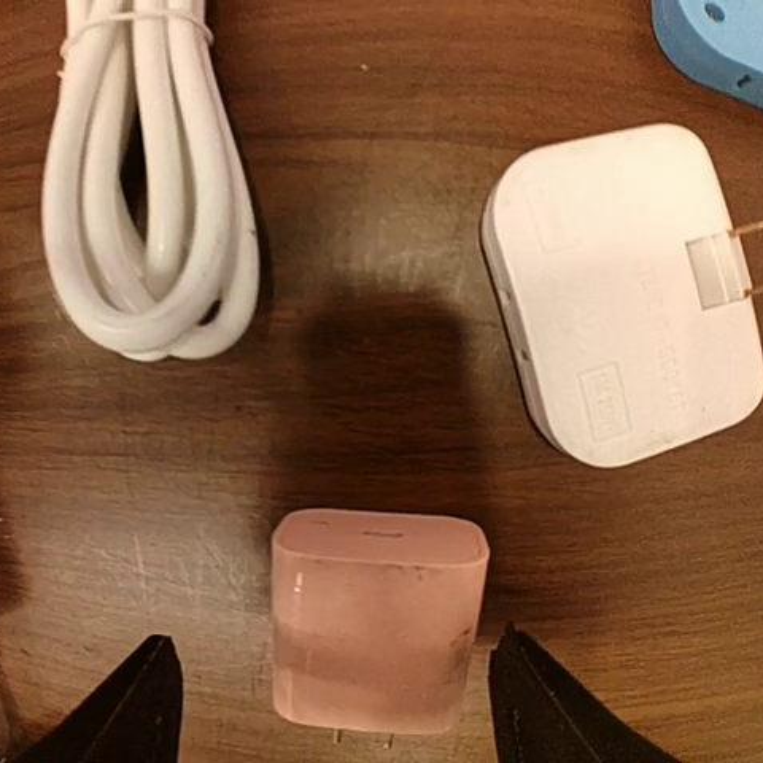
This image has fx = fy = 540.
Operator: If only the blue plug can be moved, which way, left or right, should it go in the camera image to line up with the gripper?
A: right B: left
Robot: B
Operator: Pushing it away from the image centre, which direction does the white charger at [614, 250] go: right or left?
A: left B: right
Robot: B
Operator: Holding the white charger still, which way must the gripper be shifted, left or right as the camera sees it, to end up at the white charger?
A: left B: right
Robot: B
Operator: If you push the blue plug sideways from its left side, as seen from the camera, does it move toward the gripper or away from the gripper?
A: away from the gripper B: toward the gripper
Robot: A
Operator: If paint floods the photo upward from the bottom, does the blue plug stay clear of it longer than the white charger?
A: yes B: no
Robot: A
